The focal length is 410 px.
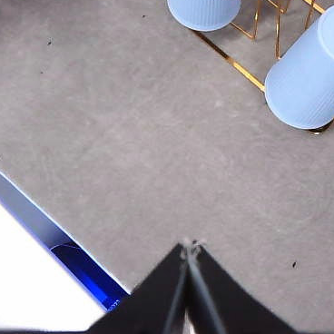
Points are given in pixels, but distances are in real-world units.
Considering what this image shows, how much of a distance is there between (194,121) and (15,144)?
8.19 inches

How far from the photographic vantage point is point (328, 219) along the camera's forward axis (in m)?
0.42

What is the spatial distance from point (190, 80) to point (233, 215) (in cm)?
17.0

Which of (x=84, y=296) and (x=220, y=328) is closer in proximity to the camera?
(x=220, y=328)

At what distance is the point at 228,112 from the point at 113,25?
0.19 m

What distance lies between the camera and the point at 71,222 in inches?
17.59

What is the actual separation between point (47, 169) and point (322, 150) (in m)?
0.31

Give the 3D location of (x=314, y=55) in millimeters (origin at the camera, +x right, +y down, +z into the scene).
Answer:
(118, -89, 325)

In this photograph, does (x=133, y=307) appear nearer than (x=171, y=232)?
Yes

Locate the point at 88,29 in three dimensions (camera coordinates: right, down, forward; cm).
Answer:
(-9.8, -17.2, 52.3)

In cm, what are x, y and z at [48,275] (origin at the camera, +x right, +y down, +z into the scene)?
(-12.2, 11.2, 43.1)

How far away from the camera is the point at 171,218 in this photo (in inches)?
17.20

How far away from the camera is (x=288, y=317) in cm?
39.3

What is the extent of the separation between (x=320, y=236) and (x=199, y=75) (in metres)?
0.23

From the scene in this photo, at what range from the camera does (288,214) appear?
1.390 feet

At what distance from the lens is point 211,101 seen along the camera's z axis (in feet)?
1.55

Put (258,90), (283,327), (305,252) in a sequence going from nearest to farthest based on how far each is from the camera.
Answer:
1. (283,327)
2. (305,252)
3. (258,90)

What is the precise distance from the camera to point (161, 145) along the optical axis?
0.46m

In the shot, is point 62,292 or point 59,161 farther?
point 59,161

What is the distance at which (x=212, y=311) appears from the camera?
0.09 metres

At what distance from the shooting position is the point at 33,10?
21.29 inches

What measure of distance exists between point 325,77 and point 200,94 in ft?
0.57

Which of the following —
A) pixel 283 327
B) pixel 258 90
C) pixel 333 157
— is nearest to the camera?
pixel 283 327
